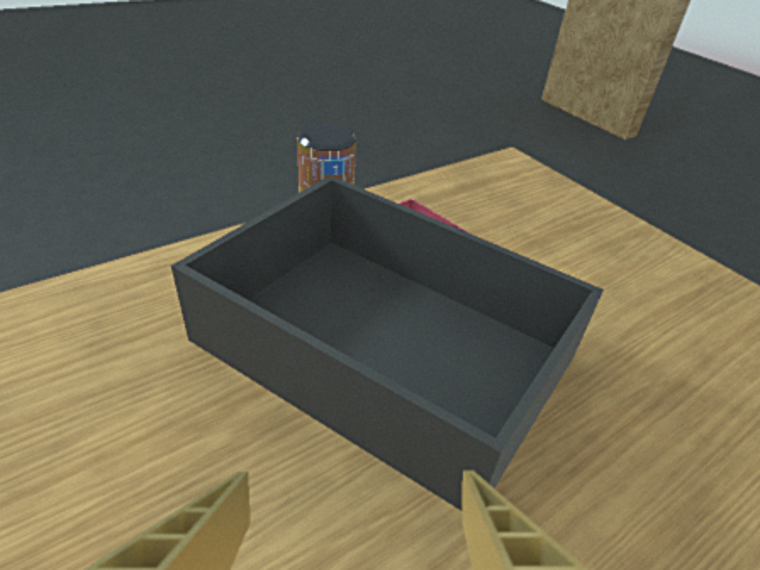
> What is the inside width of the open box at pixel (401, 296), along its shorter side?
205mm
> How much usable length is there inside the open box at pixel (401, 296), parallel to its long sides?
301mm
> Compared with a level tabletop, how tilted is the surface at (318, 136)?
2 deg
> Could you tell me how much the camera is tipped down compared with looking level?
38 deg
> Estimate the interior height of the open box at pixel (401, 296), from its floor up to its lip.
82mm
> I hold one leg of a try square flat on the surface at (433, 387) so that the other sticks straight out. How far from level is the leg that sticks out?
90 deg
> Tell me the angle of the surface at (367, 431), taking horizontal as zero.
90 deg
